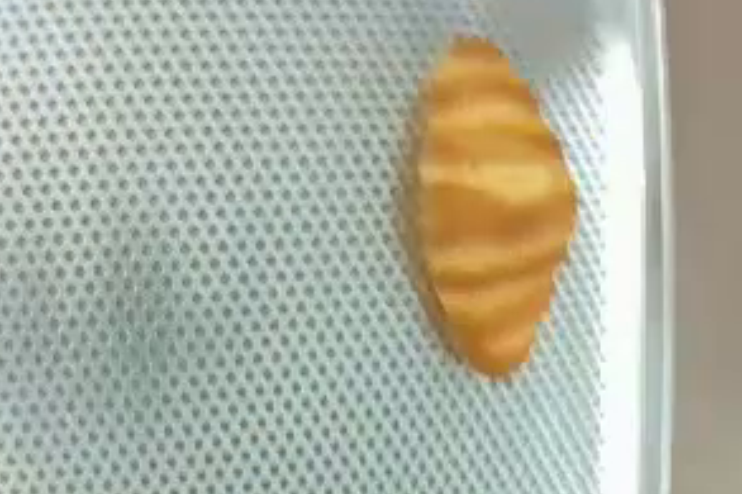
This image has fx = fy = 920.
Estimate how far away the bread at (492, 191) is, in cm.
39.6
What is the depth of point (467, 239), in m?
0.37
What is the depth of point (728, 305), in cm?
45.8
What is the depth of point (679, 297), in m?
0.45
